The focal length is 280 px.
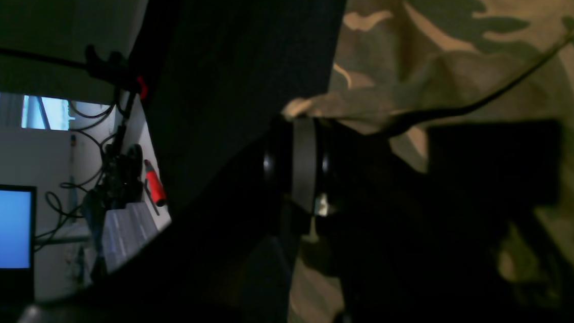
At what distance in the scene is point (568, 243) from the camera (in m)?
0.093

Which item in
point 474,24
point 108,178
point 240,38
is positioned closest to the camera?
point 474,24

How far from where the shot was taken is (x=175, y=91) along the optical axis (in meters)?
0.428

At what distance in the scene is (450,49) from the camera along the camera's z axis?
11.9 centimetres

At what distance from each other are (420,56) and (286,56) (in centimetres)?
11.1

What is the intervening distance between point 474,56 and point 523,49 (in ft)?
0.054

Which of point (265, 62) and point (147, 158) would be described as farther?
point (147, 158)

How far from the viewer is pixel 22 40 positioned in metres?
0.556

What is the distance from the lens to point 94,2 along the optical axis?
0.557m

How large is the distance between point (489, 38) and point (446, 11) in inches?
0.93

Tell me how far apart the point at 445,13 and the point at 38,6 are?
0.713 m

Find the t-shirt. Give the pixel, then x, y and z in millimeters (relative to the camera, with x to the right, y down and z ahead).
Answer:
[475, 30], at (79, -55, 111)

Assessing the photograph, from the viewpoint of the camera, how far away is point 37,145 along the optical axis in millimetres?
1727

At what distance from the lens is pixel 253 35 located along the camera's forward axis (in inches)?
10.05

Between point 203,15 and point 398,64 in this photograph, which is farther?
point 203,15

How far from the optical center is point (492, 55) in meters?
0.107

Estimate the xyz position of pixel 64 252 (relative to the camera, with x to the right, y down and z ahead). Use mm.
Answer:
(-1074, 439, 1375)

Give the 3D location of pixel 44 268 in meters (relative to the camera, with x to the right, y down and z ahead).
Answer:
(-1.122, 0.494, 1.318)
